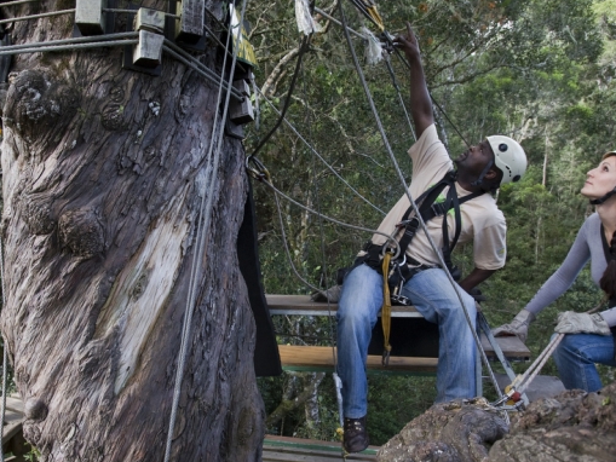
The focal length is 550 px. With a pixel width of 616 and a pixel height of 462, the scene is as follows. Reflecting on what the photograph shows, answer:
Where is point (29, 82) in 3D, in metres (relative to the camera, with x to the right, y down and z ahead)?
(-0.79, -0.42, 1.52)

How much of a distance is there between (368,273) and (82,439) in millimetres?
1892

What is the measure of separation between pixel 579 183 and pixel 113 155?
1893 cm

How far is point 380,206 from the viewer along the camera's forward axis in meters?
7.58

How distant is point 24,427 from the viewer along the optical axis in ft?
4.87

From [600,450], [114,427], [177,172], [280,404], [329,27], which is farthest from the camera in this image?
[280,404]

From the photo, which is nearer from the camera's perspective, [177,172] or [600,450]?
[600,450]

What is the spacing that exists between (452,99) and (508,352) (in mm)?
11452

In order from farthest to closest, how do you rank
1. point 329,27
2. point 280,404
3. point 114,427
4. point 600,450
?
point 280,404 > point 329,27 > point 114,427 > point 600,450

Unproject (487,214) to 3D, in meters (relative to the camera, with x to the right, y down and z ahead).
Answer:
(0.98, -0.08, 3.13)

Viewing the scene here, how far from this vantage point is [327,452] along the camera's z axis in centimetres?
320

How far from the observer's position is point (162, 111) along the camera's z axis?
1715 mm

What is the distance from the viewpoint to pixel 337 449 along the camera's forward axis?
3.25m

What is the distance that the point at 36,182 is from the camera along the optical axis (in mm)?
1558

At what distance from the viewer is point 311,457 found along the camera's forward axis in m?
3.12

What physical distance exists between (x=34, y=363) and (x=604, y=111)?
17.8m

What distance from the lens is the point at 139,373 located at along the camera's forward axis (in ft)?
4.88

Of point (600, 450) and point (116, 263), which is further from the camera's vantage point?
point (116, 263)

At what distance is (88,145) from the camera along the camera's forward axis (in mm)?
1583

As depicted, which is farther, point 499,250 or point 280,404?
point 280,404

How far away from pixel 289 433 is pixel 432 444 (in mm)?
8325

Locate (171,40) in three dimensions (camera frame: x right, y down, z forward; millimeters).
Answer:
(-430, -592, 1717)

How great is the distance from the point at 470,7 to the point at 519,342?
533cm
